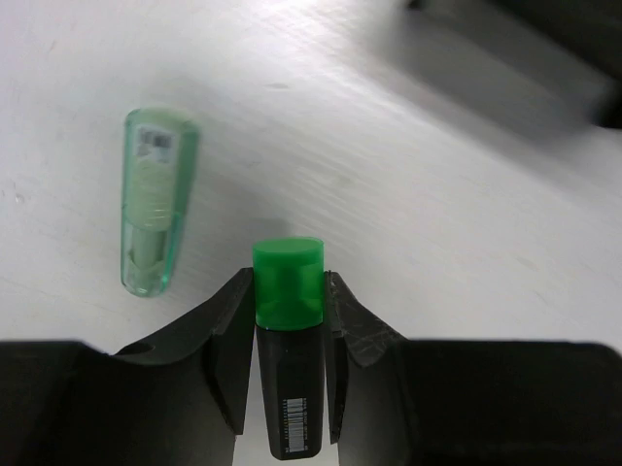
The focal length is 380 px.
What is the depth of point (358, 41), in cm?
15.0
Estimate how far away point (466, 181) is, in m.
0.173
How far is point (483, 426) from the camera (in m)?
0.030
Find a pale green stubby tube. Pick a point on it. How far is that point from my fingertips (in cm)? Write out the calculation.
Where the fingertips would meet: pixel (289, 279), depth ≈ 14.9 cm
Pale green stubby tube: pixel (160, 138), depth ≈ 14.7 cm
Forward = object depth − fingertip depth = 14.7 − 14.9 = -0.2 cm
Right of the fingertips ≈ -5.0 cm
Down from the fingertips ≈ -5.5 cm
Total distance = √(forward² + right² + down²) = √((-0.2)² + (-5.0)² + (-5.5)²) = 7.4 cm
